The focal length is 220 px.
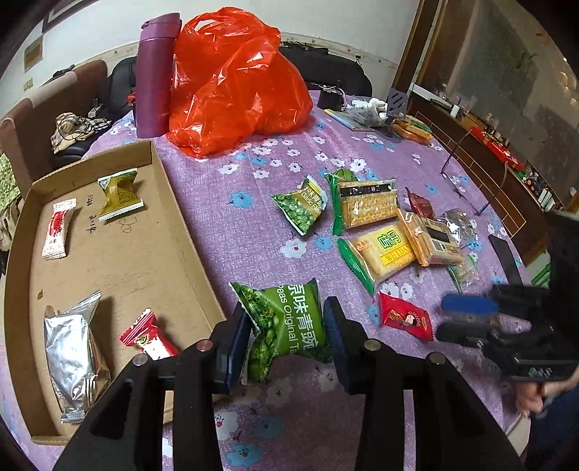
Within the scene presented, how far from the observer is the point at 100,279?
14.1 cm

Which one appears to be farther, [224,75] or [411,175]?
[411,175]

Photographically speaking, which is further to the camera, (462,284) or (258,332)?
(462,284)

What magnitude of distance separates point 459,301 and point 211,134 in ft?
1.126

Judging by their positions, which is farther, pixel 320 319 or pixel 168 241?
pixel 168 241

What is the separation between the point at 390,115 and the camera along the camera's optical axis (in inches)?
16.72

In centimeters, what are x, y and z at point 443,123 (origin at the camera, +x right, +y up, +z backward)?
(88.1, 68.6, -90.6)

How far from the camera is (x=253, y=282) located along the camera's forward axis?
0.598 feet

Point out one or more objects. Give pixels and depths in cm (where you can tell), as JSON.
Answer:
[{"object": "red-and-white candy", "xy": [57, 230]}, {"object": "green pea packet", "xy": [290, 322], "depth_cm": 9.5}, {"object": "small red candy", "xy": [405, 321], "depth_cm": 16.6}, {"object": "purple flowered tablecloth", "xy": [253, 225], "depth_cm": 21.9}, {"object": "olive-green packet", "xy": [121, 194], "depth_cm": 17.8}, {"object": "shallow cardboard tray", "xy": [173, 203], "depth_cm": 17.5}]

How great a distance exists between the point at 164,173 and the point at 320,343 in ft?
0.678

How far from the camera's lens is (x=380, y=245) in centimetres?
20.7

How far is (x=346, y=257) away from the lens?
206 millimetres

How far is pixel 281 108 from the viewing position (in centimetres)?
31.2

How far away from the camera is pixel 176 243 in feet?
0.595

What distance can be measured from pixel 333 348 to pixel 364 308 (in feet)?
0.355

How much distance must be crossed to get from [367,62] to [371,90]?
279 mm

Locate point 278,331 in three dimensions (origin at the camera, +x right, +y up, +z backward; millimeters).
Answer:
(-5, -38, -93)

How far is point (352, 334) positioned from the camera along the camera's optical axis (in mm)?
86
